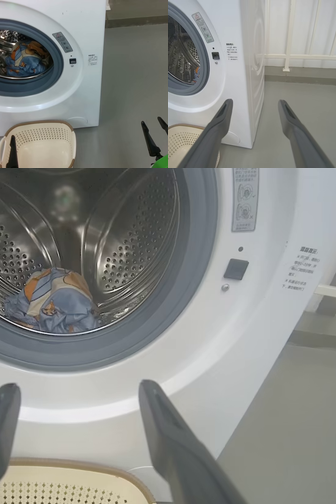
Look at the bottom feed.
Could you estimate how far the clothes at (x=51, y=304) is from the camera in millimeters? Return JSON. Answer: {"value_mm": 468}
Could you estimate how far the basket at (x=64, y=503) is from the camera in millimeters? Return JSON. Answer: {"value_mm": 451}
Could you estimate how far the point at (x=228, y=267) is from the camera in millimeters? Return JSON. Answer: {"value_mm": 351}
